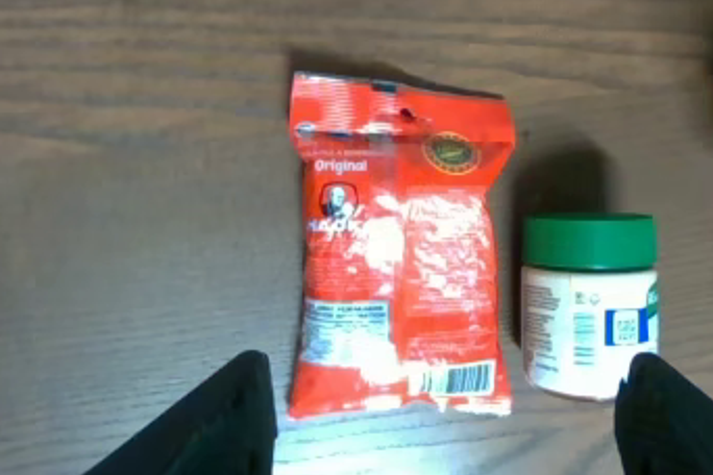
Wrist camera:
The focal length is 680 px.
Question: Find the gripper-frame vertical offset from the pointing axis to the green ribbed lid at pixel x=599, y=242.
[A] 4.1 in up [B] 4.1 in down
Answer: B

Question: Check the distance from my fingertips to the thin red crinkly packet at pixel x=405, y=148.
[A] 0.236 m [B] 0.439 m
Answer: A

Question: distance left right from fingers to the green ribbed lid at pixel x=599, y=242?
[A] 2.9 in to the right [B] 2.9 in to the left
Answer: A

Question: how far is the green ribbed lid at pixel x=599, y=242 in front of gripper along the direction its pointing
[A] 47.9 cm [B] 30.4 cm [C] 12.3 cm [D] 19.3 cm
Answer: D

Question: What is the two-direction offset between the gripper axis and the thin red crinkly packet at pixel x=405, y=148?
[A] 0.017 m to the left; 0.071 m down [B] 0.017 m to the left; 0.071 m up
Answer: A

